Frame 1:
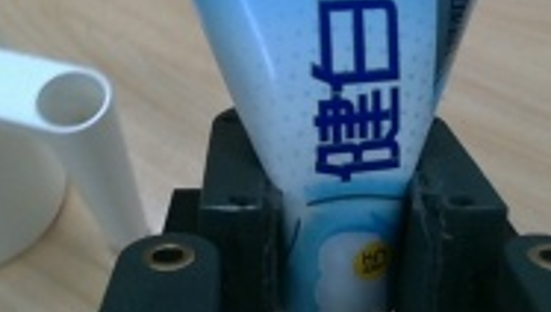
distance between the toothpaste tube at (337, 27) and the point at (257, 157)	0.022m.
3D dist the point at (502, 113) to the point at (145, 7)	0.185m.
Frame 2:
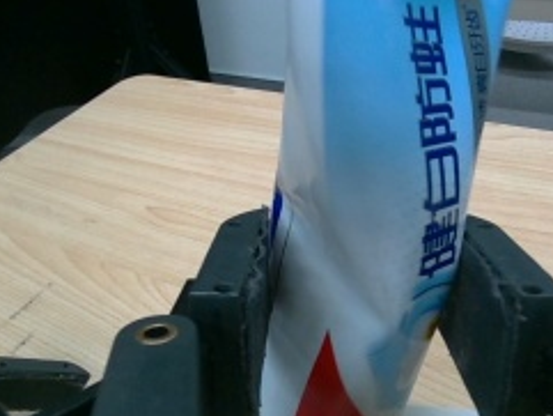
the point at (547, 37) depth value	1.656m.
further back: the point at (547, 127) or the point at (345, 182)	The point at (547, 127).
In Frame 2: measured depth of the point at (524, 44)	1.685m.
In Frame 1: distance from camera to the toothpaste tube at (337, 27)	0.073m.
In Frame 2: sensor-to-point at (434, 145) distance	0.075m.
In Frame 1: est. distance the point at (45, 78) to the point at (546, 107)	0.224m.
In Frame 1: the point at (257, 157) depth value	0.086m.
